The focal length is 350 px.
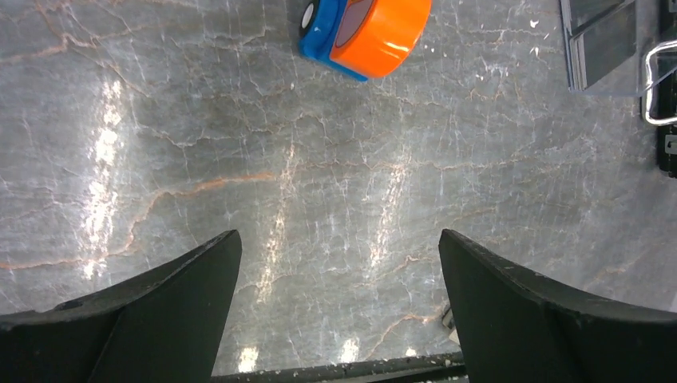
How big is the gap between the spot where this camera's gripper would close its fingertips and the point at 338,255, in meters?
0.146

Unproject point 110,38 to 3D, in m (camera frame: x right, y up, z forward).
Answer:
(-0.128, 0.085, 0.188)

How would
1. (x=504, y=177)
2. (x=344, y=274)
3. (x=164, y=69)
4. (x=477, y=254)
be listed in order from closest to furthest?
(x=477, y=254) → (x=164, y=69) → (x=344, y=274) → (x=504, y=177)

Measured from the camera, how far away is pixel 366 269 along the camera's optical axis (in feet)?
1.009

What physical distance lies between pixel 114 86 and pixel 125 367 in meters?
0.179

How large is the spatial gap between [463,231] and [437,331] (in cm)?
11.5

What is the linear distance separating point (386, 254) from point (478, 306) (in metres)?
0.206

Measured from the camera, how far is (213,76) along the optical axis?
215 millimetres

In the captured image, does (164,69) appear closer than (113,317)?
No

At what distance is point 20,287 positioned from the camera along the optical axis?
0.657 ft

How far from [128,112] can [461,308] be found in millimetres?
205

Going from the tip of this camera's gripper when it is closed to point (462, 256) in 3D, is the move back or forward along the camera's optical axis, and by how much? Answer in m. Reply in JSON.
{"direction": "back", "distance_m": 0.027}

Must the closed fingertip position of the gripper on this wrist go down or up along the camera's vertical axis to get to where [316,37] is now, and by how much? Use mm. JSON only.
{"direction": "up", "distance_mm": 117}

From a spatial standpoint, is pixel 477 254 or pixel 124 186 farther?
pixel 124 186

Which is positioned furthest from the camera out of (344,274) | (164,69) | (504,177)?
(504,177)

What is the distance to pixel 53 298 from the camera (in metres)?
0.209

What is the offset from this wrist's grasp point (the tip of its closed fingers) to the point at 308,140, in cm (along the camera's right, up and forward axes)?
(-2.4, 5.7, 10.4)

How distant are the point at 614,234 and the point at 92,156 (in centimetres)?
60.8

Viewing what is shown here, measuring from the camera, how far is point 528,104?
34.2cm

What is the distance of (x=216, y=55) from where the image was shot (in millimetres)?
213

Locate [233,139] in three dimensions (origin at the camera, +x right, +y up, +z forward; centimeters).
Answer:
(-7.4, 3.6, 23.0)

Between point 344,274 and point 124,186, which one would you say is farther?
point 344,274

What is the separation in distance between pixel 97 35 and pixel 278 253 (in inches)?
6.90

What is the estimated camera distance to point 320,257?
0.284 metres

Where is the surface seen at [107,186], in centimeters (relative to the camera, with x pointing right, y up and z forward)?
(-14.2, 0.4, 20.5)

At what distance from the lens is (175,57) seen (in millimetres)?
203

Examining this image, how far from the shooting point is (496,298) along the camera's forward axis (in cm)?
9.5
